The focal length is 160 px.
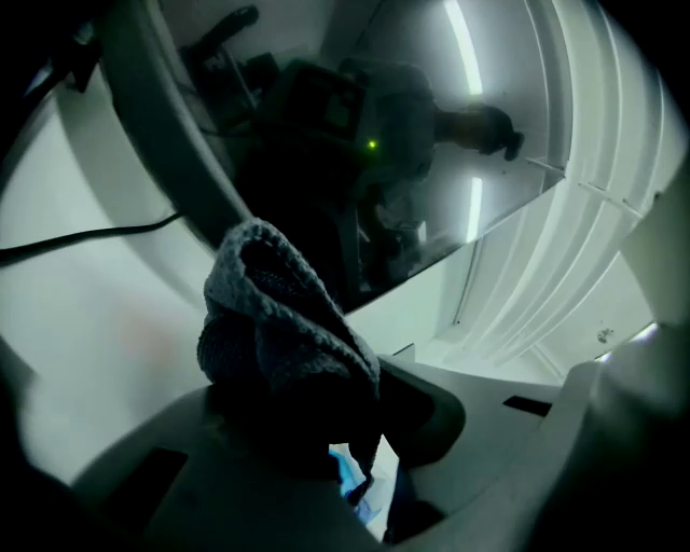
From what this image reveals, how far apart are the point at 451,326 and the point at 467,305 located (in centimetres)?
39.9

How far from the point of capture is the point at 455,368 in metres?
1.93

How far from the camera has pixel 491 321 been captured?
1312mm

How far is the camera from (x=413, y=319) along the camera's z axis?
107.9cm

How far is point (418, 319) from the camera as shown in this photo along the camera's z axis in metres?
1.12

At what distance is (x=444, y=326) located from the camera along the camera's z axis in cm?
151.7

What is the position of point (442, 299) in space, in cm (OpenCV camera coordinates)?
(71.5, 18.6, 110.9)

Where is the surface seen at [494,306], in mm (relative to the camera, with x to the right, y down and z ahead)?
(1370, 301, 1195)

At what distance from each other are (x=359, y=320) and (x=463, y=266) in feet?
2.63

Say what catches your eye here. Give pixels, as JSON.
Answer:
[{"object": "cloth", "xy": [283, 323]}]

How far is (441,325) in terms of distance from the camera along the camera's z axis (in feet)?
4.73

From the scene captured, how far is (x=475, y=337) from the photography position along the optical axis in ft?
5.51

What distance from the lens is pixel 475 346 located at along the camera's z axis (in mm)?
1794

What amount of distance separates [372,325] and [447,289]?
634 millimetres
